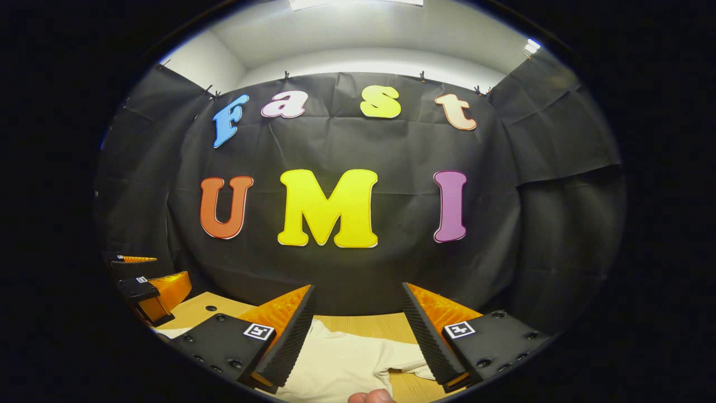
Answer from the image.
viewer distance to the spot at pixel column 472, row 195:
66.0 cm
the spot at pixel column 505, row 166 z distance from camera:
67.2 cm
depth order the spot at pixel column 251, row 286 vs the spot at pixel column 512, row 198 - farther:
the spot at pixel column 512, row 198
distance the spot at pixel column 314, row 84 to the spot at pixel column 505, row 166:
109.9 cm
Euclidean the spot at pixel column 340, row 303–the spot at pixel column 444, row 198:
61.2 cm
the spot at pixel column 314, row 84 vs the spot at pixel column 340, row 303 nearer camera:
the spot at pixel column 340, row 303
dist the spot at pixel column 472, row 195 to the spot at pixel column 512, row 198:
27.3 cm
